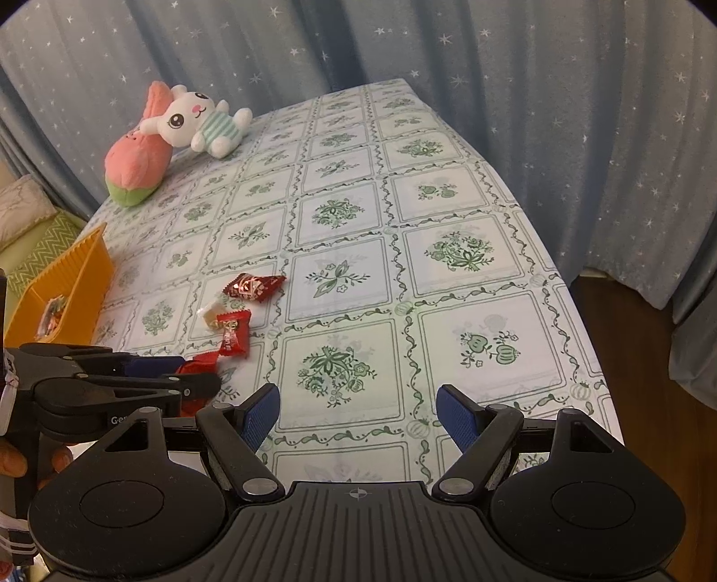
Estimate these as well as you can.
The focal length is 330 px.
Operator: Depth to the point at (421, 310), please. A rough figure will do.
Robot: 23 cm
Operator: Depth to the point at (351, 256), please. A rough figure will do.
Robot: 28 cm
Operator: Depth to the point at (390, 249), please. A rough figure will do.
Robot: 28 cm
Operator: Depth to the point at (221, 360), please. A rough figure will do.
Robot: 25 cm
